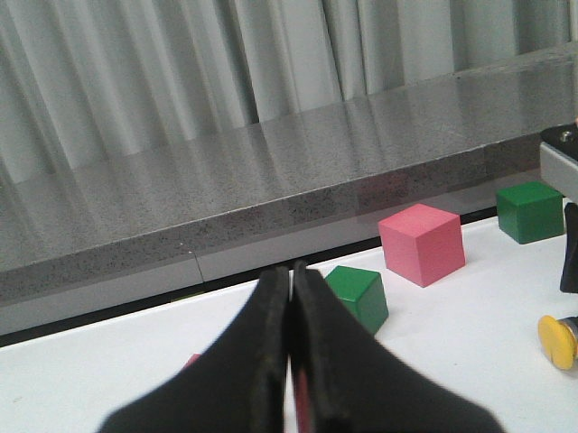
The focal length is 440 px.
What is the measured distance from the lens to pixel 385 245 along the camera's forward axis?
0.499 m

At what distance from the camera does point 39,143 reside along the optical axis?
1142 mm

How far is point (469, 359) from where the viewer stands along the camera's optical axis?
1.187ft

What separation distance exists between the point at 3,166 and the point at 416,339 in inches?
43.42

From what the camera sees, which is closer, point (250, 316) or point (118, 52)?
point (250, 316)

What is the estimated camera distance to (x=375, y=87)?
1138 mm

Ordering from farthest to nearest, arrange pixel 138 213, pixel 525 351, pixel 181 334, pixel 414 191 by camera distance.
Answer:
1. pixel 138 213
2. pixel 414 191
3. pixel 181 334
4. pixel 525 351

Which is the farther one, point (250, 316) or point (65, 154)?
point (65, 154)

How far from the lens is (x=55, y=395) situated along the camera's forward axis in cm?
44.4

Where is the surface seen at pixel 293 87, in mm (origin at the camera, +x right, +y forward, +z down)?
(9, 1144, -283)

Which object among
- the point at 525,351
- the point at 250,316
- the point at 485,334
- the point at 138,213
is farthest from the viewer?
the point at 138,213

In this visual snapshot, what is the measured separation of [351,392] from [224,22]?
1115 mm

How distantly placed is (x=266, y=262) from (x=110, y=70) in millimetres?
739

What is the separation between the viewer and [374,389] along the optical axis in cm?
6.5

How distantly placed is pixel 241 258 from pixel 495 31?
38.21 inches

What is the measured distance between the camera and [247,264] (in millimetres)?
569

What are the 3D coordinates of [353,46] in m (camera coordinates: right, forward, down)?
(0.158, 1.101, -0.372)

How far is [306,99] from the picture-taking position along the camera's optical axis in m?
1.141

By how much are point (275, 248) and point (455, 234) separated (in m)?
0.217

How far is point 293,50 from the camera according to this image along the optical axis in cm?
109.8

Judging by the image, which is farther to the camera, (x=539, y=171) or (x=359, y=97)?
(x=359, y=97)

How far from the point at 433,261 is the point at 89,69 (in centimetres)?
95.6

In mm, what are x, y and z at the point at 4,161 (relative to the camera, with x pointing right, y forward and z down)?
(-699, 1097, -85)
